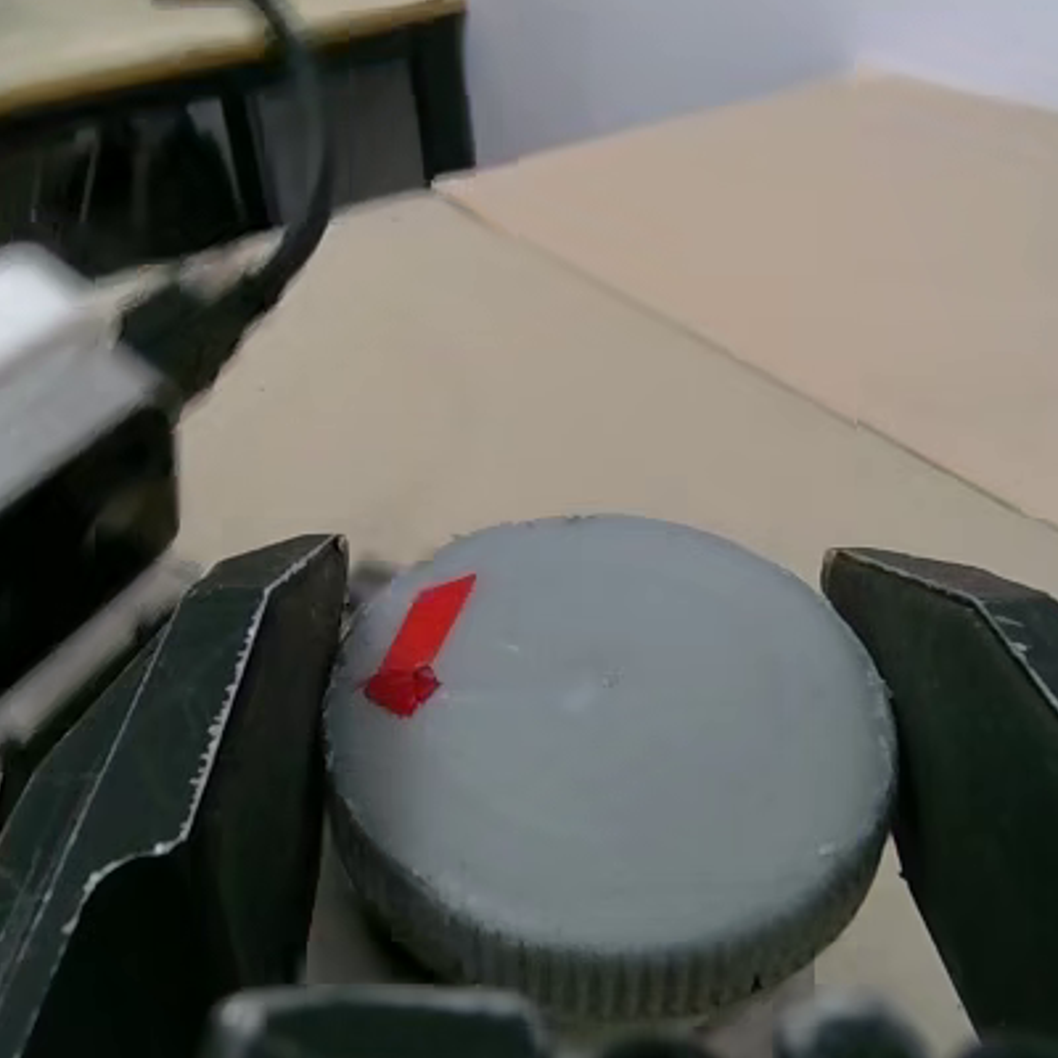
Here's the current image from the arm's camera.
Q: I'm curious how wide the grey ribbed lid at (620, 818) is. Report lengths in inches. Format: JSON
A: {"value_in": 1.7}
Q: Tell me the distance from the camera to the red strip at (403, 681). Report lengths in inches. Format: JSON
A: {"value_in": 3.4}
